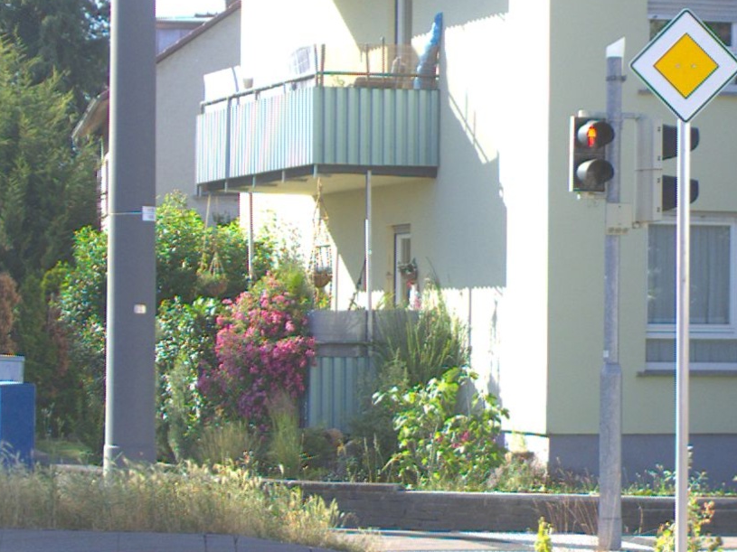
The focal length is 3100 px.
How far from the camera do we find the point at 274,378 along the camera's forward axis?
3284cm

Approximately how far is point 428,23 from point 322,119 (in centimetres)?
214

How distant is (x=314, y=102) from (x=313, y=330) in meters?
2.64

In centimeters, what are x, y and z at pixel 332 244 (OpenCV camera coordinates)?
(-45, -39, 3789)

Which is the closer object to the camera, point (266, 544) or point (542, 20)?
point (266, 544)

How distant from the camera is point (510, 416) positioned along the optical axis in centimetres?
2663

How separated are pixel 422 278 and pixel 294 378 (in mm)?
2765

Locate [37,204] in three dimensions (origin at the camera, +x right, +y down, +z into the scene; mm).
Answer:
(-7610, -1623, 71262)

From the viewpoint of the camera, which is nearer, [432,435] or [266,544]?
[266,544]

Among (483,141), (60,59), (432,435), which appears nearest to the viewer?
(432,435)

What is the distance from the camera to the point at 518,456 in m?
27.0

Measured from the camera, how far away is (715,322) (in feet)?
100

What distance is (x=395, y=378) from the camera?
1163 inches

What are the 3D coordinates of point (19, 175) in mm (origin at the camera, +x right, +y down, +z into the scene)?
(-7981, -2278, 70774)

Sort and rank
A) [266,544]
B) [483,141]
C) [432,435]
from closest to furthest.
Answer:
[266,544] < [432,435] < [483,141]

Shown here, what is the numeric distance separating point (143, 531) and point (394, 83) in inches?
508

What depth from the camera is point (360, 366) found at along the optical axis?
32.6m

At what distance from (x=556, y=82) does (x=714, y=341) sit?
2988 mm

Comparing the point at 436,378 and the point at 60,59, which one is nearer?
the point at 436,378

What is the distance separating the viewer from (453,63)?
108ft

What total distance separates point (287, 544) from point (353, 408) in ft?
39.4

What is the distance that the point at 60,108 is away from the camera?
71641 millimetres

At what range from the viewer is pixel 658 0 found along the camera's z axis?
30.2 m
